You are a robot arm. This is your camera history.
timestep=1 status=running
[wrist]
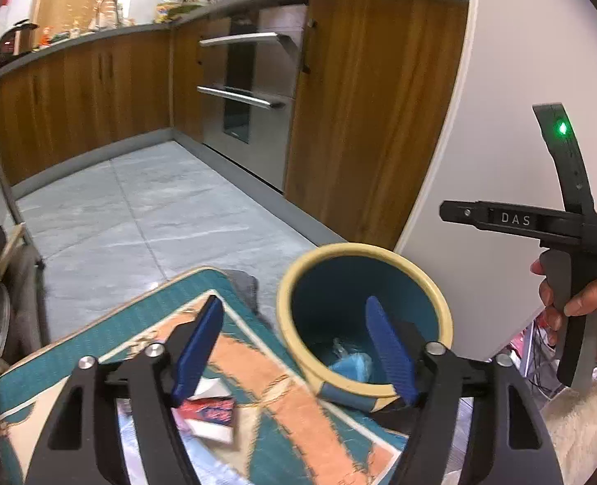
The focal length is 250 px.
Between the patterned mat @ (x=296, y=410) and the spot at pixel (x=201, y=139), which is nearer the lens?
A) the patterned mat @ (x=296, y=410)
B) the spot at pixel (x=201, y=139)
A
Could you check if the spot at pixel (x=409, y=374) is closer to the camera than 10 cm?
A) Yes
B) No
A
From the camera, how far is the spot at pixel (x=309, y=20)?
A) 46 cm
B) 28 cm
A
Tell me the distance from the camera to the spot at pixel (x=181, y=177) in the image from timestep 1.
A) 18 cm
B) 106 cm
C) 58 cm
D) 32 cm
B
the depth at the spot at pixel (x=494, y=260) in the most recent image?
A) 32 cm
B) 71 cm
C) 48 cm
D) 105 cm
A
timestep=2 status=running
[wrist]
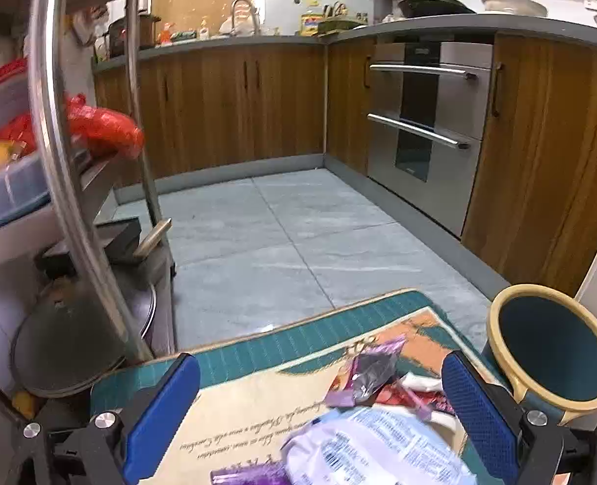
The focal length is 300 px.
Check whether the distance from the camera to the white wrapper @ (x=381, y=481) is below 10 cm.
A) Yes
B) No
B
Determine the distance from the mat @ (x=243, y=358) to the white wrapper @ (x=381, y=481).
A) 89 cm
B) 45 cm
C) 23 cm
C
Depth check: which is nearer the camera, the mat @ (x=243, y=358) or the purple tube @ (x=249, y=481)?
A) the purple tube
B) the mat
A
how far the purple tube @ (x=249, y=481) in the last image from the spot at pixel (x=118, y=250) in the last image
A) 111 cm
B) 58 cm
B
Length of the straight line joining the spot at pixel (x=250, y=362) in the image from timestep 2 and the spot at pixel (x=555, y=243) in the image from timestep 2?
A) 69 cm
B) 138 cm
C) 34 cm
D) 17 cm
A
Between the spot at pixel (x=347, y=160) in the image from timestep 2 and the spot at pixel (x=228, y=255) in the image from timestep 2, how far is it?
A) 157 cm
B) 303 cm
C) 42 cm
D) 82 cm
D
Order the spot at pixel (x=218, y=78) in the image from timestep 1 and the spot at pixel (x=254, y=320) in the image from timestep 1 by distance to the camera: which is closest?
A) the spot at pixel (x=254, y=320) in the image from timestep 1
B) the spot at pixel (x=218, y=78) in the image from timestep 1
A
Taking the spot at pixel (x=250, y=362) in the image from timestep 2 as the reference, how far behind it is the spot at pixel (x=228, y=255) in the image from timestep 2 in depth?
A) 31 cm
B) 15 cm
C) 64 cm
C
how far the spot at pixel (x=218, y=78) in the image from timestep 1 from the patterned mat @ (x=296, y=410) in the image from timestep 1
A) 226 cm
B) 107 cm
B
